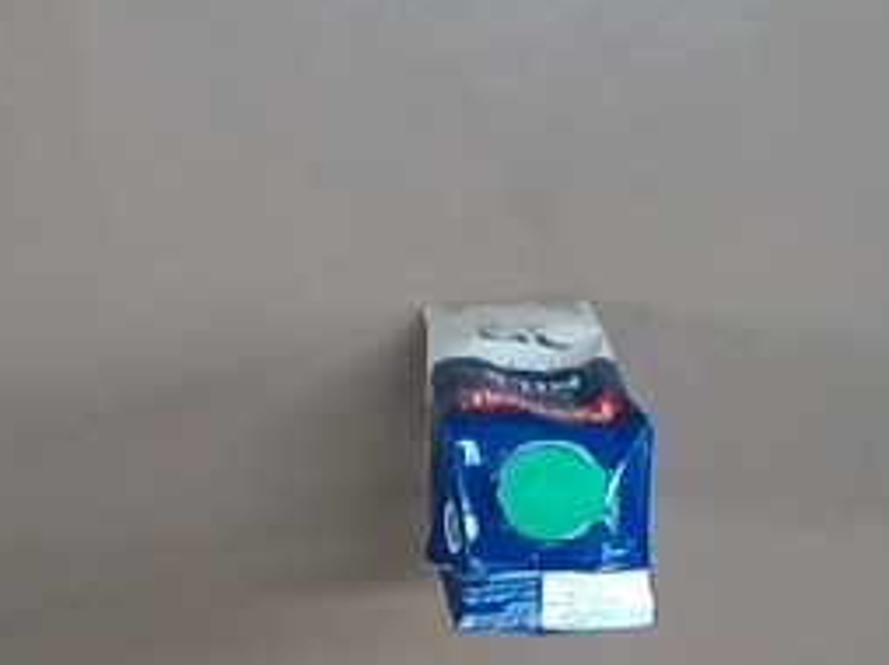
Input: Could you tell me whether the green cap would fit into a gap 6.8 cm wide?
[A] Yes [B] No
Output: A
Input: What is the distance between the camera and the green cap?
[A] 43.7 cm [B] 88.3 cm
Output: A
